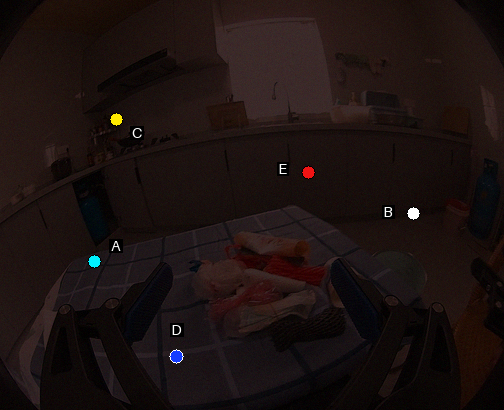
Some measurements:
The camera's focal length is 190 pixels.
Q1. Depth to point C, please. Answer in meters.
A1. approx. 1.84 m

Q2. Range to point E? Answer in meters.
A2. approx. 1.30 m

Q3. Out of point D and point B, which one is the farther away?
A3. point B

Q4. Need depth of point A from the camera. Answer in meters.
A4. approx. 0.48 m

